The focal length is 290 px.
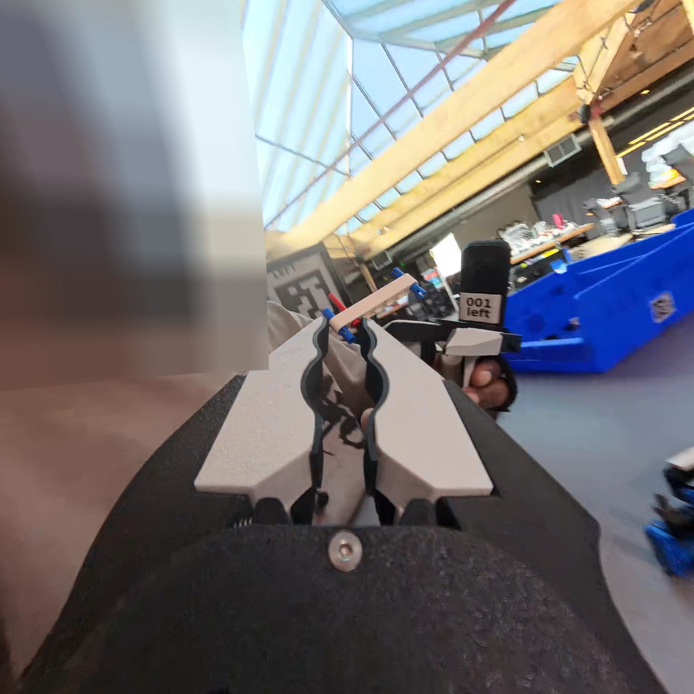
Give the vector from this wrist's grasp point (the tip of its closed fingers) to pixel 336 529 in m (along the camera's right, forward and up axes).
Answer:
(-0.002, -0.100, -0.047)

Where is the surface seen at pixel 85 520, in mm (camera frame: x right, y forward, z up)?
(-171, 190, -113)

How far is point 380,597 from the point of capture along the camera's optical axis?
0.04m

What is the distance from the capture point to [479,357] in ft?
0.75

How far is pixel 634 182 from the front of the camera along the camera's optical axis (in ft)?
10.89

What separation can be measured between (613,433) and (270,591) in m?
0.33

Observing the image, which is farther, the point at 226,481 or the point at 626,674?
the point at 226,481

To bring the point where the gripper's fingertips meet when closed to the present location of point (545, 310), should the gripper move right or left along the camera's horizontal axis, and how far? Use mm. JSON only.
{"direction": "right", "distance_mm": 387}

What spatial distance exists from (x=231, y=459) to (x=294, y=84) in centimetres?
626.0

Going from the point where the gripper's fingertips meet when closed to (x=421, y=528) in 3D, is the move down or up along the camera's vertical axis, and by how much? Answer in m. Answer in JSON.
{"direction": "down", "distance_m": 0.047}

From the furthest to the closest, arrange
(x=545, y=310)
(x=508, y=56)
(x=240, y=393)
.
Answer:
(x=508, y=56)
(x=545, y=310)
(x=240, y=393)

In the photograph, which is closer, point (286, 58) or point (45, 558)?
point (45, 558)

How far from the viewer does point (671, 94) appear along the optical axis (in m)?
4.57

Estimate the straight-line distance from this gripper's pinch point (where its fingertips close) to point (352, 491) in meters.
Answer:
0.25

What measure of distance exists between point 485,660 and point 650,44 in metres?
7.59

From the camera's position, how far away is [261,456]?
0.07m

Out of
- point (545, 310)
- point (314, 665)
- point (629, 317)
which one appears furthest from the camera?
point (545, 310)

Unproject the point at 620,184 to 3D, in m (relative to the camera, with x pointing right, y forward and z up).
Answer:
(3.257, 3.468, 1.939)

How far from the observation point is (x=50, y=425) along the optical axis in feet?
0.68

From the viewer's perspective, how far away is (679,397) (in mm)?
260

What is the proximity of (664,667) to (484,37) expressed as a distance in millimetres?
6921

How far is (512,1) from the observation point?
3.60 meters

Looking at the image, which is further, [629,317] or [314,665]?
[629,317]

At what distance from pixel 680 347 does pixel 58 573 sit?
0.59 meters

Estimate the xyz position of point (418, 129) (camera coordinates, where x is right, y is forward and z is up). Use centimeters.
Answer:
(111.0, 454.9, 339.7)

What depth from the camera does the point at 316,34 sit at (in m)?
4.23

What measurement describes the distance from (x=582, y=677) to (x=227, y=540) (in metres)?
0.05
